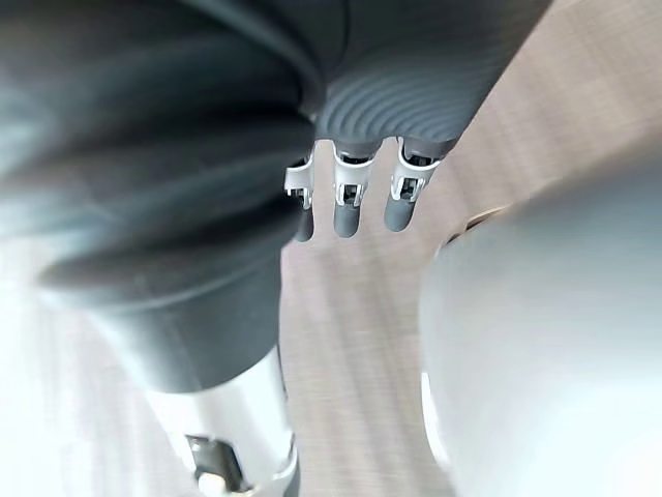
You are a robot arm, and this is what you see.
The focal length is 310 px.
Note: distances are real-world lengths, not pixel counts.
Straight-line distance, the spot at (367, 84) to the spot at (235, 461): 96 millimeters.
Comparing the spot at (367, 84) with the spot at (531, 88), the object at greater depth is the spot at (531, 88).
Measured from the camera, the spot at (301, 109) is 62 millimeters away.
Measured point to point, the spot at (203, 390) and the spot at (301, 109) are 63 millimeters apart.
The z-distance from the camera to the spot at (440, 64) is 67 millimeters.
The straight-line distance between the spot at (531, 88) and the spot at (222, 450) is 614 millimeters.
